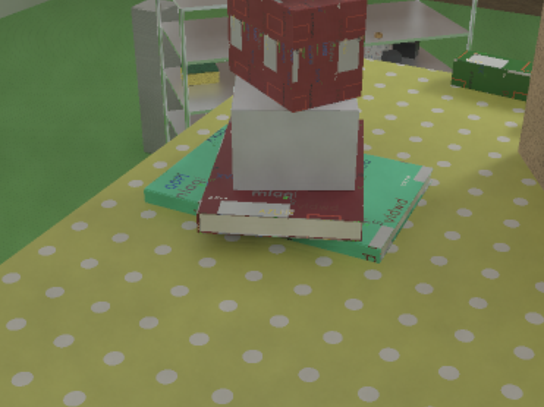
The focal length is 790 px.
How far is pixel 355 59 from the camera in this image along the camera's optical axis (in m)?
0.70

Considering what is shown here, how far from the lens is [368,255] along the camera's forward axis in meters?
0.70

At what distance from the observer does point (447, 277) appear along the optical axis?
683 mm

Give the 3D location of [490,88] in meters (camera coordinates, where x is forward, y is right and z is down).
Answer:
(1.034, 0.287, -0.151)

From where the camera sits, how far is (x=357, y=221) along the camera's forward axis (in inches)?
27.32

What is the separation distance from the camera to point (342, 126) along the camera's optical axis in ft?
2.31

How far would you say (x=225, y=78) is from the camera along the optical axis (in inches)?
85.94

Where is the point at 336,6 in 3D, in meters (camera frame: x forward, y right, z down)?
(0.664, 0.054, -0.166)

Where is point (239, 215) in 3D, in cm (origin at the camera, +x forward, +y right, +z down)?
(70.3, -2.8, 1.1)

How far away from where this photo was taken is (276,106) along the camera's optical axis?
0.70 m

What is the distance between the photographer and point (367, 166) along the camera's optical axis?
0.83m

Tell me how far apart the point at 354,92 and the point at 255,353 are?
258mm

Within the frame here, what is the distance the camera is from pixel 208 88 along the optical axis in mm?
2119
